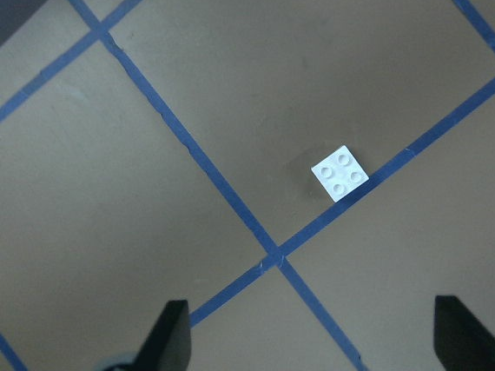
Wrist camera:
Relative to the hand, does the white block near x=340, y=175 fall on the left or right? Right, as far as I can tell.
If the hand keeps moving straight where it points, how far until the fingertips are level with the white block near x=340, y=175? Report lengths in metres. 0.159 metres forward.
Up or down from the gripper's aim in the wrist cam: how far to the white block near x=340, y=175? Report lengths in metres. The white block near x=340, y=175 is 0.031 metres up.
